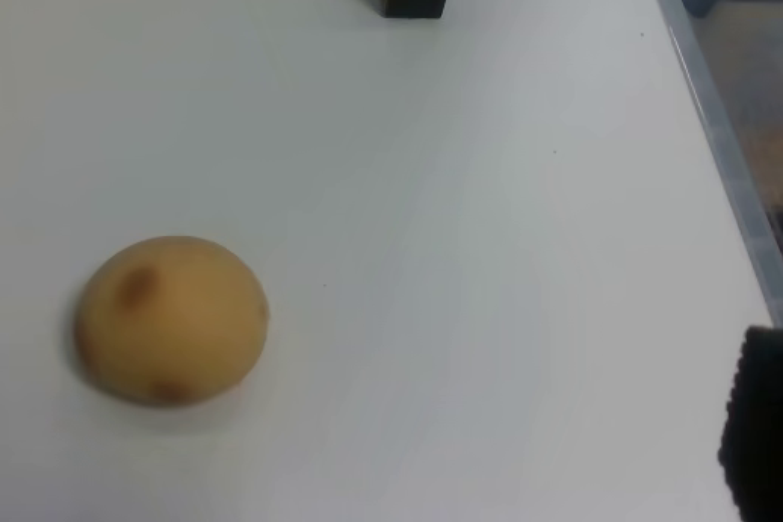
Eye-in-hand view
[request] What is the separation between the fingertips and the potato?
a. 43 cm b. 23 cm c. 13 cm
[reply] b.
